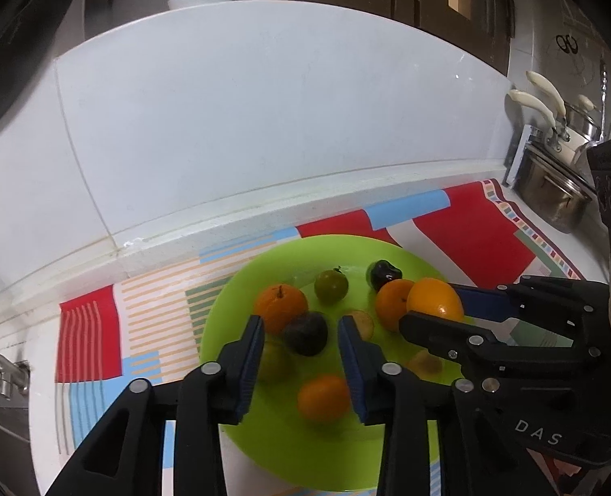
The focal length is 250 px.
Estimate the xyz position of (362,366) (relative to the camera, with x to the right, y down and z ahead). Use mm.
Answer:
(20, 41, 78)

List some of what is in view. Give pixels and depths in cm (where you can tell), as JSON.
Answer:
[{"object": "large orange", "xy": [434, 300], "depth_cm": 11.8}, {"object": "dark fruit", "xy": [384, 273], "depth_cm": 19.9}, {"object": "dark plum", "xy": [306, 333]}, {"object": "green fruit", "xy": [330, 285], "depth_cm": 19.3}, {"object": "green plate", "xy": [345, 462], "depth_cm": 10.5}, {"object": "metal pot", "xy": [555, 195]}]

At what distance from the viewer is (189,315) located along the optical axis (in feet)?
0.641

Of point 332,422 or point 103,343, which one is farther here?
point 103,343

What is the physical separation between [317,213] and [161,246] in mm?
164

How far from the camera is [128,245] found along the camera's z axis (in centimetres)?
20.1

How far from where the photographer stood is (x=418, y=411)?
0.175 ft

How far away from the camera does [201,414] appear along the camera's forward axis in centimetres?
5.4

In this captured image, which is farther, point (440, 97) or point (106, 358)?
point (440, 97)

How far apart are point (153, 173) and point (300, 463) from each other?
240 mm

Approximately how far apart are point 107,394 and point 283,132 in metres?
0.279

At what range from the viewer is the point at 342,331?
106mm

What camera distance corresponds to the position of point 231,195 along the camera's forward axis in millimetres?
228

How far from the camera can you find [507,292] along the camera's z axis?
0.106m

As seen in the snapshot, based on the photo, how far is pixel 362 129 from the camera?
9.47 inches

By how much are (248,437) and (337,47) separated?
1.006ft

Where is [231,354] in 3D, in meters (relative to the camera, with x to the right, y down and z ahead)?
(-0.029, 0.042, 0.089)

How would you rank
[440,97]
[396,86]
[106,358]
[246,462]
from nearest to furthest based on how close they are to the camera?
[246,462], [106,358], [396,86], [440,97]
